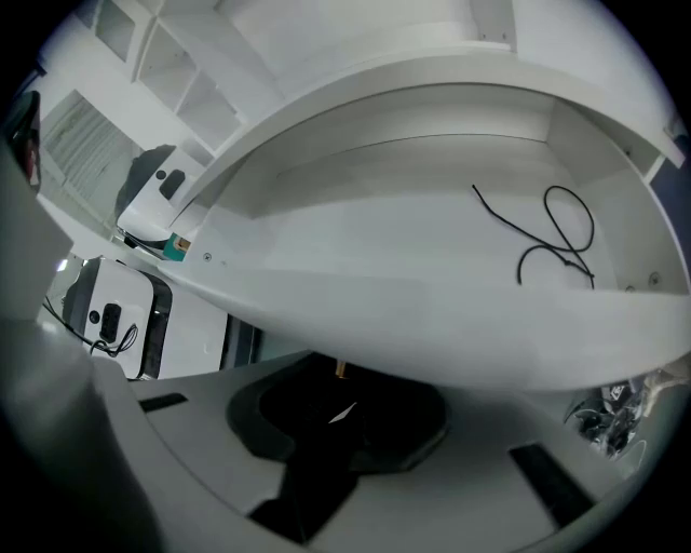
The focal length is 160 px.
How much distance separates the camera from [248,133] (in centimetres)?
9.6

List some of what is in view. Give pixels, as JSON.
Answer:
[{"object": "small brass knob", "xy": [341, 369]}]

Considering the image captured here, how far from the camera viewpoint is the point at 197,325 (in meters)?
0.692

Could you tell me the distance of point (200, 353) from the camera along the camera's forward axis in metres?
0.646

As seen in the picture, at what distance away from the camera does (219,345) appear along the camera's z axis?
0.781 meters

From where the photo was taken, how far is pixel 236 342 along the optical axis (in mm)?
852

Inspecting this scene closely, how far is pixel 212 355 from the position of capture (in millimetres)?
712

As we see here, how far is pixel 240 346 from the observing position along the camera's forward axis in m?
0.865
